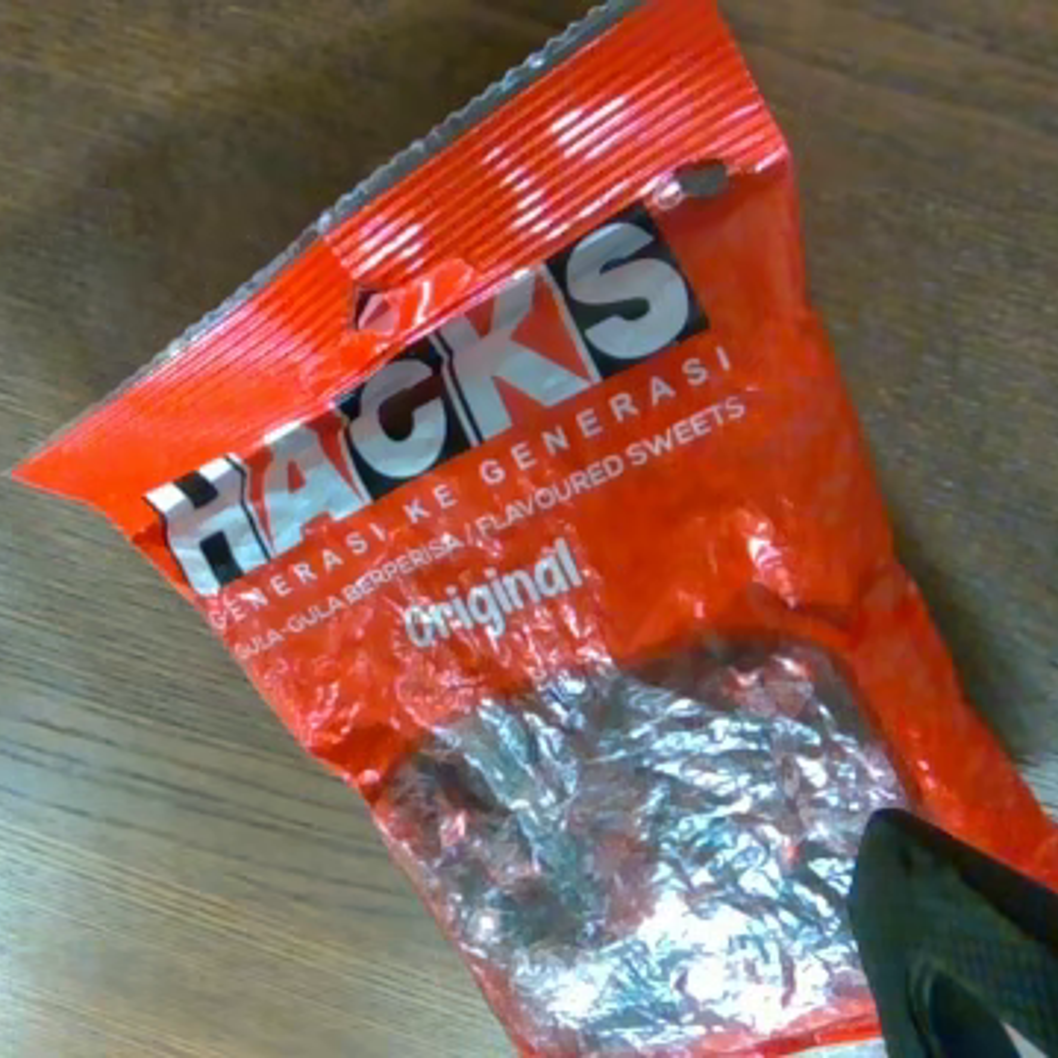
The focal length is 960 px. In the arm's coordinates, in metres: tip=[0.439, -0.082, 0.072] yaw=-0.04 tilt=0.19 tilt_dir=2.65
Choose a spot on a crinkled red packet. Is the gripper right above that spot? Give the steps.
Crinkled red packet: pixel (483, 468)
Where the gripper would land: (442, 637)
Offset right in the image ≈ 0.005 m
Offset up in the image ≈ 0.026 m
Image right, in the arm's axes = (cos(yaw), sin(yaw)) = (cos(-0.04), sin(-0.04)) = (0.999, -0.040)
Image up, in the arm's axes = (-sin(yaw), cos(yaw)) = (0.040, 0.999)
Move = offset right × image right + offset up × image up = 0.005 × (0.999, -0.040) + 0.026 × (0.040, 0.999) = (0.006, 0.026) m
Goal = tip + move = (0.439, -0.082) + (0.006, 0.026) = (0.445, -0.056) m
Distance to move = √(0.006² + 0.026²) = 0.027 m
Lined up (within 0.02 m)? 0.027 ≥ 0.02, so no
